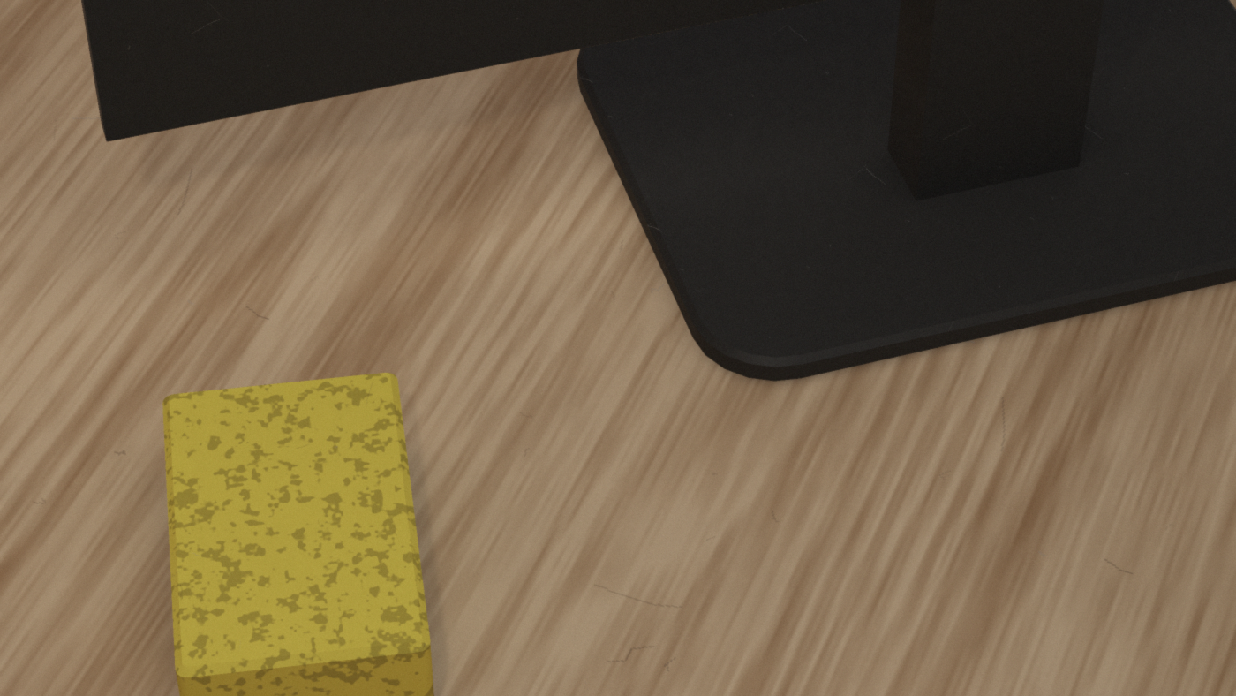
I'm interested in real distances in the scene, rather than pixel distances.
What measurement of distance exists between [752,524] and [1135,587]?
4.28 inches

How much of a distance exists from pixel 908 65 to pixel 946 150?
30 millimetres

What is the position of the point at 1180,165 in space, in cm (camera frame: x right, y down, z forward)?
(17.8, -5.8, 93.7)

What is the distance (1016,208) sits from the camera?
3.028ft

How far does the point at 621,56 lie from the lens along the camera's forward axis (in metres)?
0.97

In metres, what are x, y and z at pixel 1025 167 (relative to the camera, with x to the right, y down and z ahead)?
(0.128, -0.056, 0.930)

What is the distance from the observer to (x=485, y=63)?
869 mm

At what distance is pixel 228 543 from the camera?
0.80m

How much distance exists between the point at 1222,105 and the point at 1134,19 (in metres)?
0.05

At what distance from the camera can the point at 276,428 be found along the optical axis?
0.82 metres

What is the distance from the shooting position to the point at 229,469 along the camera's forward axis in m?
0.81

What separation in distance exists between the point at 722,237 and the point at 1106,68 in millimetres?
151

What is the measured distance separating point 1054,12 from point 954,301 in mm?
91

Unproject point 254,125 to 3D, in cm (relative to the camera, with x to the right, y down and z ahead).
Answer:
(-11.8, -7.2, 96.5)

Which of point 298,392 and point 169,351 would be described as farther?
point 169,351

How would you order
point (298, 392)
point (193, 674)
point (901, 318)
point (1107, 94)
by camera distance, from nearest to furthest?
point (193, 674) < point (298, 392) < point (901, 318) < point (1107, 94)

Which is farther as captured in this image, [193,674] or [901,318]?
[901,318]

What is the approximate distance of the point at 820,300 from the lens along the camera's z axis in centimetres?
89.5

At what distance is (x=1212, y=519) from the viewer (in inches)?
33.33

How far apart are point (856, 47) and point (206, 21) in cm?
24.5

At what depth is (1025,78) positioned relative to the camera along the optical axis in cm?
90.2

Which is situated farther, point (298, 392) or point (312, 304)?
point (312, 304)

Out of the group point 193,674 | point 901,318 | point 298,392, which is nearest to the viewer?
point 193,674
